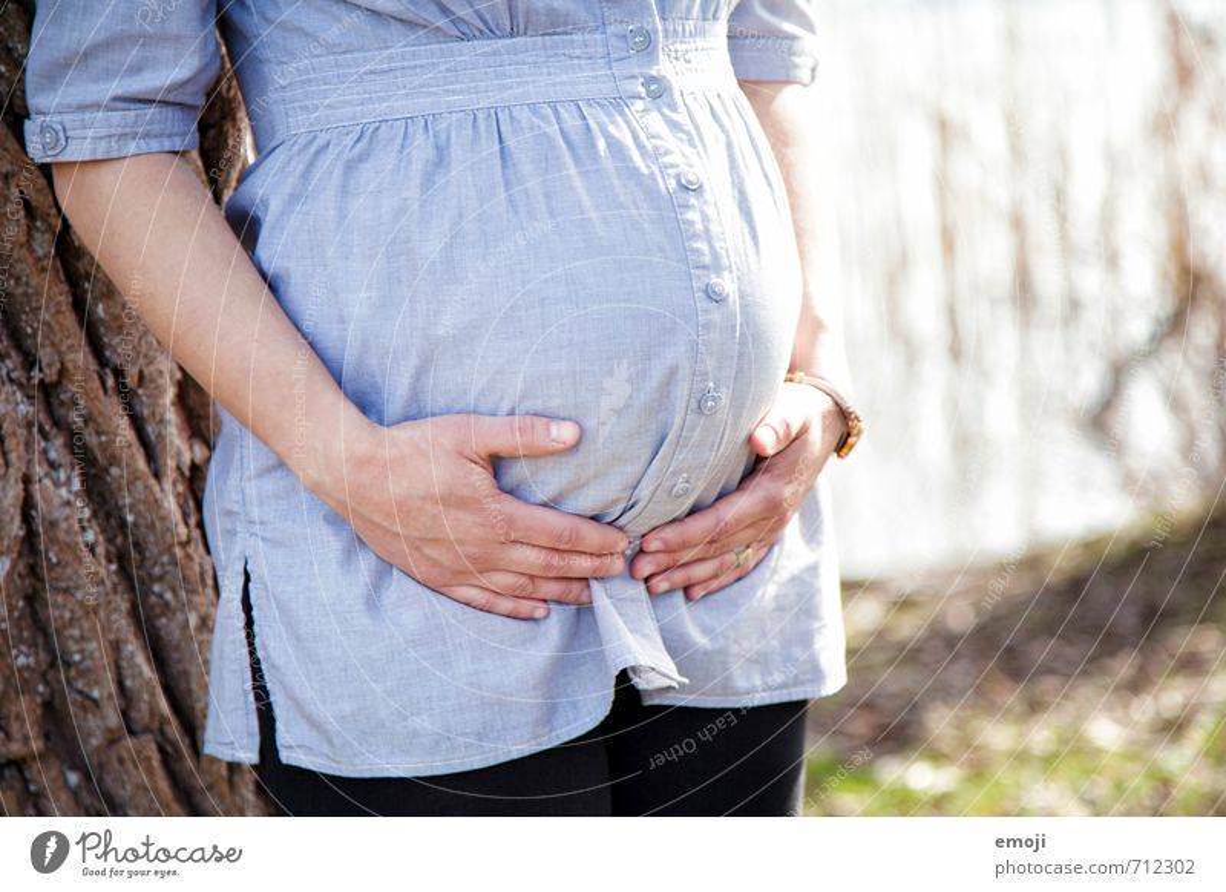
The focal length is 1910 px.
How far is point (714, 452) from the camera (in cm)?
145.1
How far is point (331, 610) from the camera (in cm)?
141.0
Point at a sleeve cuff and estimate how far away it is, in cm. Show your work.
Pixel: (109, 134)
Edge pixels: (25, 140), (195, 127)
Size in the image = √((195 − 25)² + (140 − 127)²) = 170 px
Physical size ≈ 12.5 cm
Depth = focal length × physical size ÷ size in the image = 1910 × 12.5 ÷ 170 = 140.4 cm
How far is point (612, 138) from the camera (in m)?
1.418
